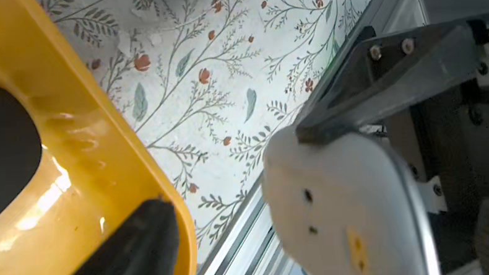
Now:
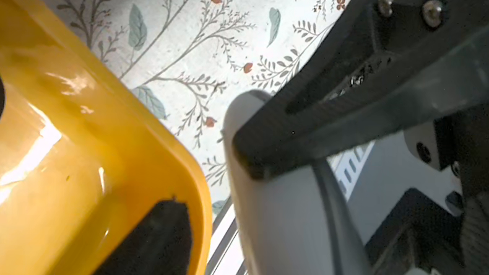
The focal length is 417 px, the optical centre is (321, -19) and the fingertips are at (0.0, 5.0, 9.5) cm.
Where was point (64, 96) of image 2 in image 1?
[85, 153]
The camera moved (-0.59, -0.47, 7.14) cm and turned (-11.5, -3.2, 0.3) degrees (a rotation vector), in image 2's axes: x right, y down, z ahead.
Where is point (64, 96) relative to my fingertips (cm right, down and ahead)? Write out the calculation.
Same point in image 1: (85, 153)
Lens distortion: small
With the camera's turn undone = (85, 153) rotated by (11.5, 3.2, -0.3) degrees = (128, 59)
Parallax in x = 128 - 64 = 64 px
Pixels from centre = 128 - 321 = -193 px
Depth = (focal length × move right - pixels from centre × move ahead) / parallax = (417 × (-0.59) - (-193) × 7.14) / 64 = (-246.03 - (-1378.02)) / 64 = 1131.99 / 64 = 17.7 cm
Right of the camera ≈ -10.9 cm
Down from the camera ≈ 4.6 cm
Offset = (right, down, depth) - fingertips = (-10.9, 4.6, 17.7) - (0.0, 5.0, 9.5) = (-10.9, -0.4, 8.2) cm
Between the fingers? no
